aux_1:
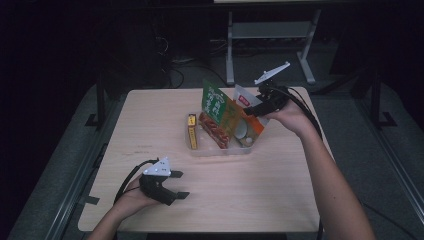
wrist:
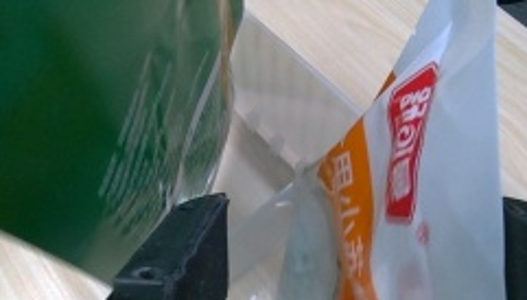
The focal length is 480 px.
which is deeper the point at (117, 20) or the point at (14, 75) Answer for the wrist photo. the point at (117, 20)
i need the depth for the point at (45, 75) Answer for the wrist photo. 8.9 cm
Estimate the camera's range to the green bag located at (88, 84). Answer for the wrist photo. 10.4 cm
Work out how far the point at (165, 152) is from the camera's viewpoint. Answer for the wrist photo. 16.2 cm
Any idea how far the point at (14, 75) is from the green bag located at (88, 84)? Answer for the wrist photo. 2.3 cm
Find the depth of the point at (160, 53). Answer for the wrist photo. 13.9 cm
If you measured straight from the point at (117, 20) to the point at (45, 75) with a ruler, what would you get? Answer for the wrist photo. 2.6 cm
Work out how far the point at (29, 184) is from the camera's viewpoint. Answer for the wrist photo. 9.2 cm
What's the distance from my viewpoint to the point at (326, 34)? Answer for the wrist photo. 38.2 cm
